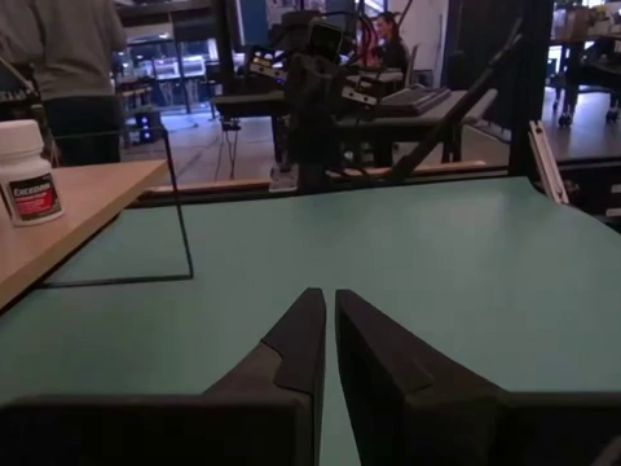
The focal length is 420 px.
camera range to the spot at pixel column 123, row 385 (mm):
353
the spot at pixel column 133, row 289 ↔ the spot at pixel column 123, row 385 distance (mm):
178
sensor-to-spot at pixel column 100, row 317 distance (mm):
455
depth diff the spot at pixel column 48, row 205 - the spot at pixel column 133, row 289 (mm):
-216
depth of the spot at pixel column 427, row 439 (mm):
51
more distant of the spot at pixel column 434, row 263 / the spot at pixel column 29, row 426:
spot at pixel column 434, row 263
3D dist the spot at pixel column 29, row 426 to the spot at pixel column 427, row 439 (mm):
43
